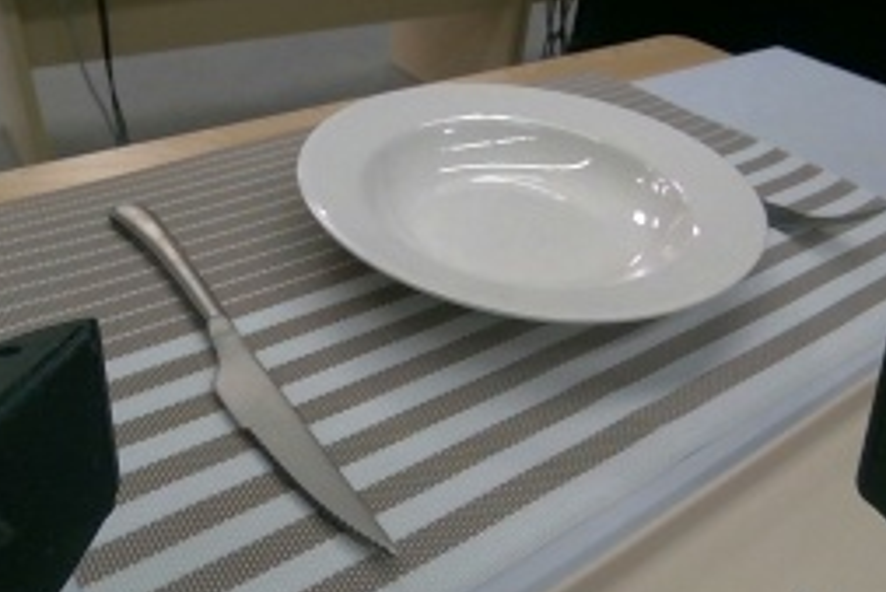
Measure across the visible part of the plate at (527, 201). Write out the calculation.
Actual size ≈ 20.5 cm
Edges: (303, 158), (763, 250)
Apparent size = √((763 − 303)² + (250 − 158)²) = 469 px
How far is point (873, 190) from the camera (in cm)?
44.8
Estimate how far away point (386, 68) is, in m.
2.442
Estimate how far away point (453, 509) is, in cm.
24.6
